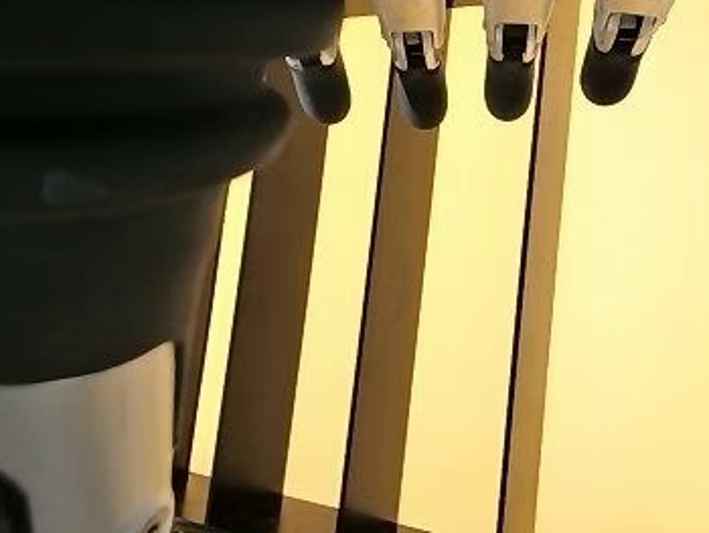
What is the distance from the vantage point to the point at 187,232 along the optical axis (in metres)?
0.064

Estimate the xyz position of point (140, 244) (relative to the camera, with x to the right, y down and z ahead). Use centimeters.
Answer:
(-1.9, -0.2, 6.1)

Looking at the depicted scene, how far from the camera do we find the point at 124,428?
69mm

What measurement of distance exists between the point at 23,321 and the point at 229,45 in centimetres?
3.0

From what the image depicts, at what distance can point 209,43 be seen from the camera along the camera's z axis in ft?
0.182

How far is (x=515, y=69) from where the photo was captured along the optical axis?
0.158 meters

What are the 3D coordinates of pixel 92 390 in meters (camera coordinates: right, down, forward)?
(-0.025, 0.012, 0.066)

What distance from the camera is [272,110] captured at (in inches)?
2.54

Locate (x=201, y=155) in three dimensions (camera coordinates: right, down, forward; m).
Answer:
(-0.013, -0.010, 0.060)

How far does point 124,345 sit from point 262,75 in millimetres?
29

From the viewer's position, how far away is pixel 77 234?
58 millimetres

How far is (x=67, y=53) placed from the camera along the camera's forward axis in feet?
0.167

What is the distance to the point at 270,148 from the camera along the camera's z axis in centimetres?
6.6

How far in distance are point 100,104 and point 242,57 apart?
0.041 ft

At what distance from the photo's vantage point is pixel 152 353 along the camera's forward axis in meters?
0.068
